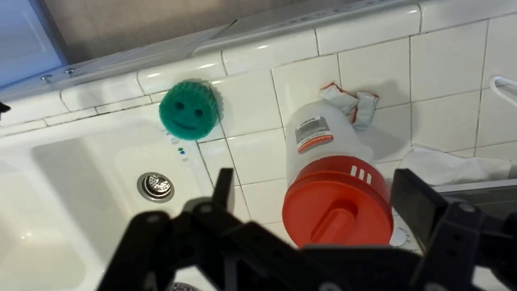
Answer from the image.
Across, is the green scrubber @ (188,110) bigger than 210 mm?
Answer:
No
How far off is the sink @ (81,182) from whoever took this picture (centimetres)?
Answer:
~78.6 cm
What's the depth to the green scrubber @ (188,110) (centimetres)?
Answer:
~49.7 cm
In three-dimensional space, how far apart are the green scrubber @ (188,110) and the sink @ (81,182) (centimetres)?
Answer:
~48.3 cm
